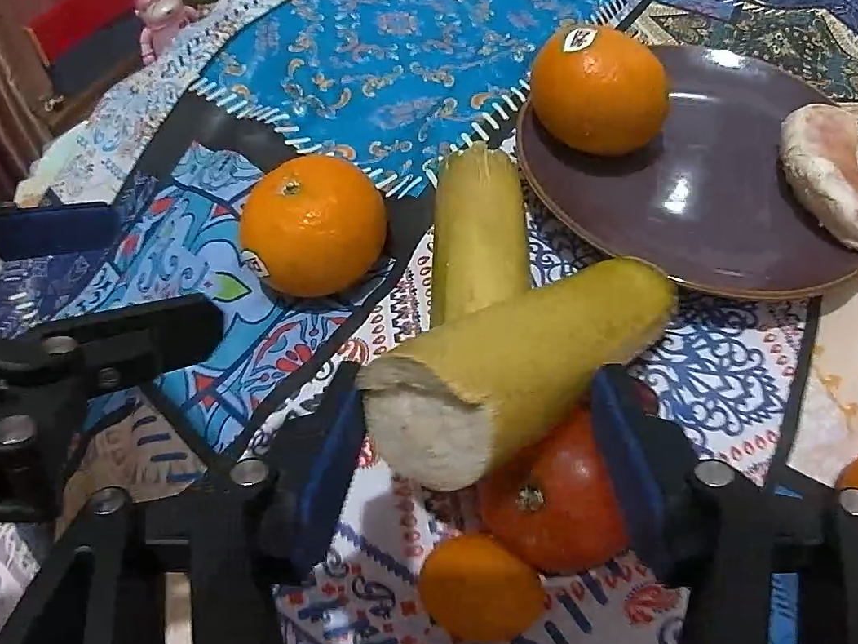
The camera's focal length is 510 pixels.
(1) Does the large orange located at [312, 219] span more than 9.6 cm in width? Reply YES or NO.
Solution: NO
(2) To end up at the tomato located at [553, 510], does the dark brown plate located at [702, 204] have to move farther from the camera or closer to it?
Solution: Closer
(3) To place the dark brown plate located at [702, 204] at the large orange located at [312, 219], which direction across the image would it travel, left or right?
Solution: Left
